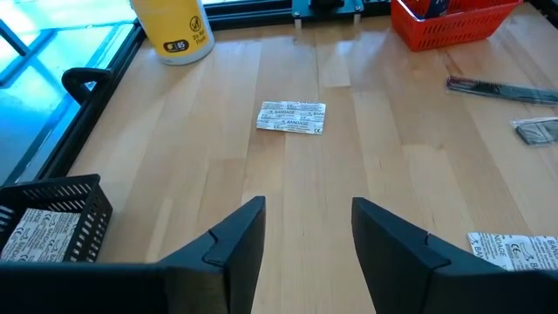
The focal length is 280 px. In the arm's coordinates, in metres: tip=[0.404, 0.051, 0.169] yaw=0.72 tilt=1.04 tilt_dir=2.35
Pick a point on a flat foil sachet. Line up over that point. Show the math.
Flat foil sachet: pixel (292, 118)
Spot straight below the gripper: (314, 310)
Gap right in the image ≈ -0.012 m
Gap up in the image ≈ 0.233 m
Image right, in the arm's axes = (cos(yaw), sin(yaw)) = (cos(0.72), sin(0.72)) = (0.752, 0.659)
Image up, in the arm's axes = (-sin(yaw), cos(yaw)) = (-0.659, 0.752)
Move = gap right · image right + gap up · image up = -0.012 · (0.752, 0.659) + 0.233 · (-0.659, 0.752) = (-0.163, 0.167) m
Goal = tip + move = (0.404, 0.051) + (-0.163, 0.167) = (0.241, 0.218) m
Distance to move = √((-0.163)² + 0.167²) = 0.233 m
Lined up already (within 0.02 m)? 0.233 ≥ 0.02, so no
